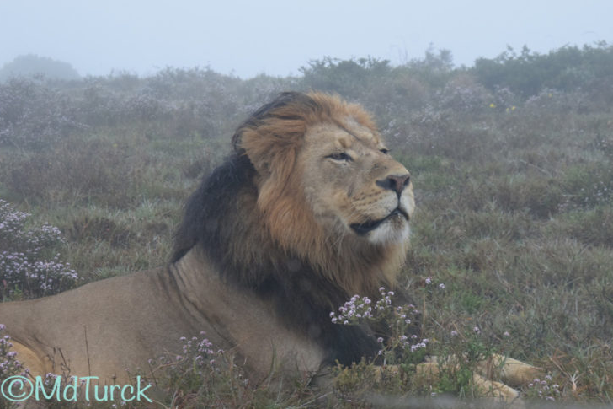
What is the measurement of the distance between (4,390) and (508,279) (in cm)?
519

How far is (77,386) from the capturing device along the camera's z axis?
525 centimetres

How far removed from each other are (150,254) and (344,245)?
443 centimetres

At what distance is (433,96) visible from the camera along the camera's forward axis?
2767 centimetres

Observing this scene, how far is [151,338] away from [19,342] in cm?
65

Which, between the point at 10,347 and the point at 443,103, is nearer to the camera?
the point at 10,347

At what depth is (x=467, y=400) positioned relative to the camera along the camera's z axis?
4.91 metres

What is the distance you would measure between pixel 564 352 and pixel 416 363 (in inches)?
72.0

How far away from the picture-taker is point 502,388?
5.48 meters

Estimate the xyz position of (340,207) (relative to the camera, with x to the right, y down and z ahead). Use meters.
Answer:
(0.17, 0.01, 6.02)

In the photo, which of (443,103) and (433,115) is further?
(443,103)

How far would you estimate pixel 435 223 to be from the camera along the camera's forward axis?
1161 cm

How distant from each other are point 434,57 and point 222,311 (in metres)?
39.1

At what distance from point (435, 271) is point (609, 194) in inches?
132

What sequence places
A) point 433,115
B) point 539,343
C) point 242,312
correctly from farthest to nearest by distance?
point 433,115
point 539,343
point 242,312

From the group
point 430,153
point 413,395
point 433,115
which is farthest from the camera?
point 433,115

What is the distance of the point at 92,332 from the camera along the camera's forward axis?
19.9ft

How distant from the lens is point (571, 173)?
43.6ft

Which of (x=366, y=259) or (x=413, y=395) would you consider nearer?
(x=413, y=395)

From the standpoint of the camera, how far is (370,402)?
16.7 ft

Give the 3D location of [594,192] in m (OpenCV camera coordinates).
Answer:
(2.91, -0.12, 12.28)

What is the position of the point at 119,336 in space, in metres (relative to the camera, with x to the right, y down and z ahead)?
(-0.93, 0.66, 6.08)

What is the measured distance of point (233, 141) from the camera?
6.87m
